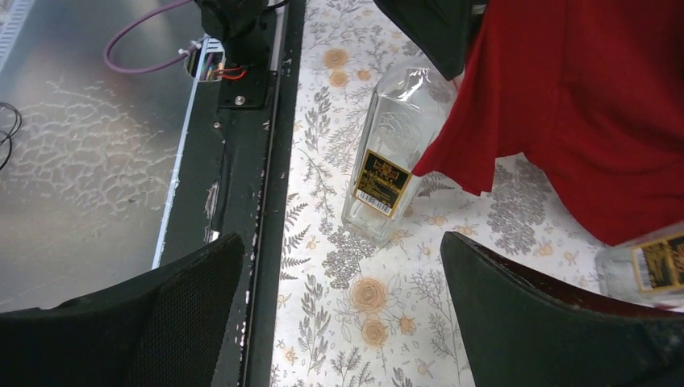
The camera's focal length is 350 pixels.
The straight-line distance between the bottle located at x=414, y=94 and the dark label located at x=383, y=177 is 3 in.
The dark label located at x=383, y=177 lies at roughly 12 in from the camera.
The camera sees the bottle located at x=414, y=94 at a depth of 10 in.
